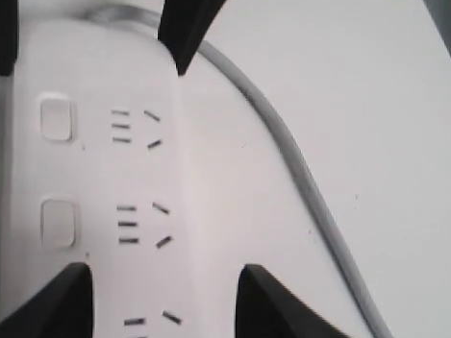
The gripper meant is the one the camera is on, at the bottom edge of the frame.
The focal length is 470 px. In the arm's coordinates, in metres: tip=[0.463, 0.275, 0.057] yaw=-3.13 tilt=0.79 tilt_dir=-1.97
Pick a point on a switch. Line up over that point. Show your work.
Switch: at (57, 213)
Going straight down, the gripper lands at: (110, 332)
Error right in the picture ≈ -0.021 m
Error up in the picture ≈ 0.039 m
Picture right, in the arm's axes = (cos(yaw), sin(yaw)) = (cos(-3.13), sin(-3.13)) = (-1.000, -0.012)
Picture up, in the arm's axes = (-sin(yaw), cos(yaw)) = (0.012, -1.000)
Move = error right × picture right + error up × picture up = -0.021 × (-1.000, -0.012) + 0.039 × (0.012, -1.000) = (0.021, -0.039) m
Target = tip + move = (0.463, 0.275) + (0.021, -0.039) = (0.484, 0.236) m
Length of the move = √(0.021² + (-0.039)²) = 0.044 m
Lined up before the move (within 0.02 m)? 0.044 ≥ 0.02, so no
